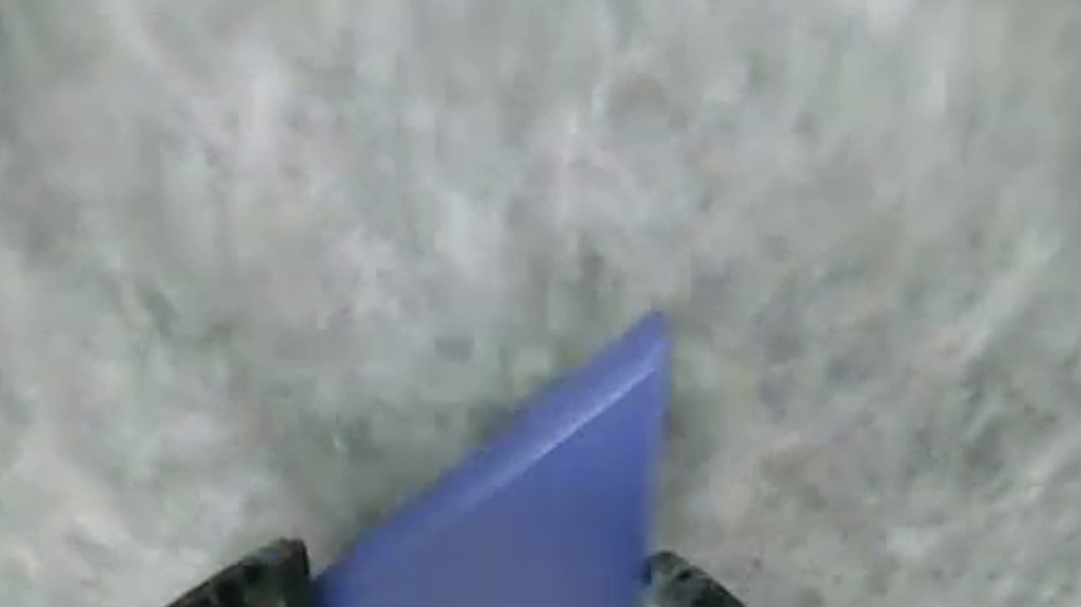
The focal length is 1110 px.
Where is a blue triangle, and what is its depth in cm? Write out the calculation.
Location: (480, 605)
Edge pixels: (343, 560), (638, 596)
Size in pixels = sqrt((638 - 343)**2 + (596 - 560)**2) = 297 px
Physical size ~ 3.1 cm
Distance = focal length * physical size / size in pixels = 1110 * 3.1 / 297 = 11.6 cm
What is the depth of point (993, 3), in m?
0.102
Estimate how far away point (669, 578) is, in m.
0.114
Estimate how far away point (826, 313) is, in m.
0.114
